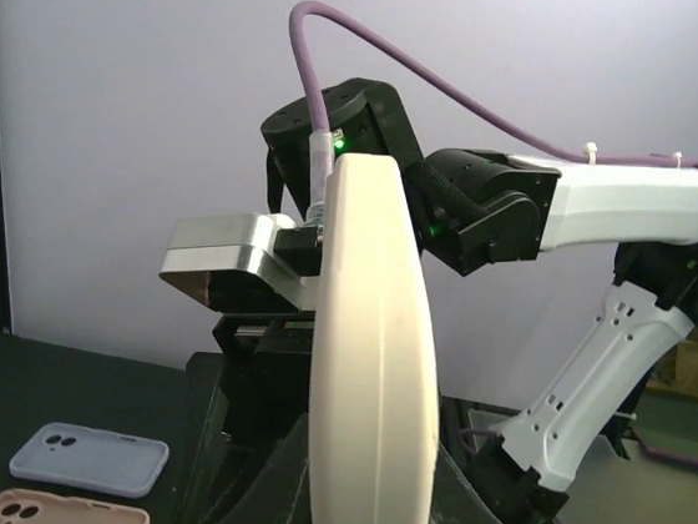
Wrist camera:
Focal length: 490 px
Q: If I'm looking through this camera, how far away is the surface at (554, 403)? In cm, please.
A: It's about 44 centimeters away.
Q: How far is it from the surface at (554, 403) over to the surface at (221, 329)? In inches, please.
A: That's roughly 13 inches.
